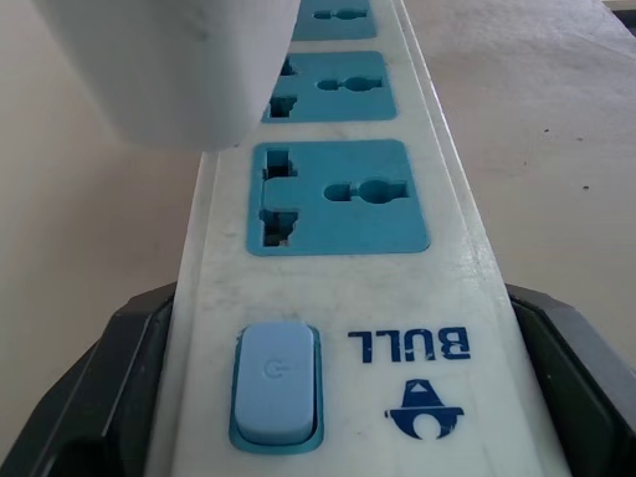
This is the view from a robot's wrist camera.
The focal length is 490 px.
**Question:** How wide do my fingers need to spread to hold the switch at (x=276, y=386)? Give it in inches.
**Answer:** Around 0.4 in

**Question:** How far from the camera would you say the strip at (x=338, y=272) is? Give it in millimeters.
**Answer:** Around 83 mm

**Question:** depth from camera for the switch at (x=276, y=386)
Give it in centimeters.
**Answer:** Around 6.8 cm

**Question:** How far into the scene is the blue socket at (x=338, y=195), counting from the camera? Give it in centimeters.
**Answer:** Around 9.9 cm

